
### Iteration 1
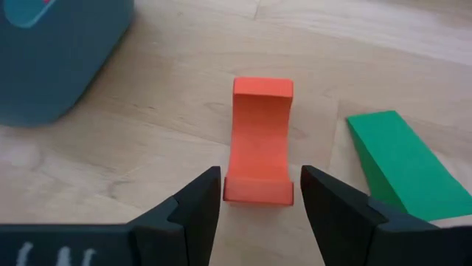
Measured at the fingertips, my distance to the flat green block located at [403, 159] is 7.0 centimetres.
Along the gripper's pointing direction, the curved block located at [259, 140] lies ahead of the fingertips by 1.8 centimetres.

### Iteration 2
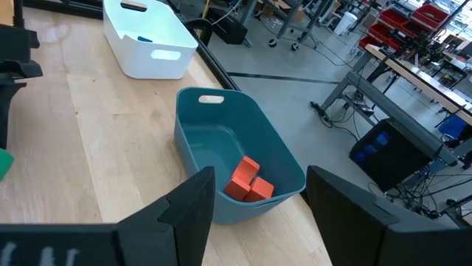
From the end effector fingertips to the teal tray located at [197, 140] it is 30.2 centimetres.
